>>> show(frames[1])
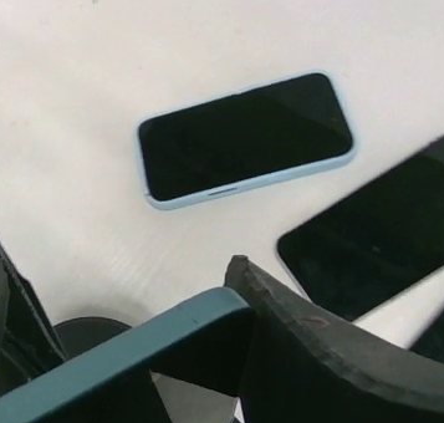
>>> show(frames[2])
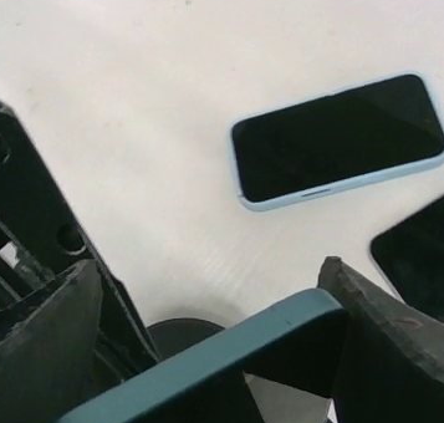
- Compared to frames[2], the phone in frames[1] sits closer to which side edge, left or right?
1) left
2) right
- 1
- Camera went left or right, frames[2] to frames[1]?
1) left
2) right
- 2
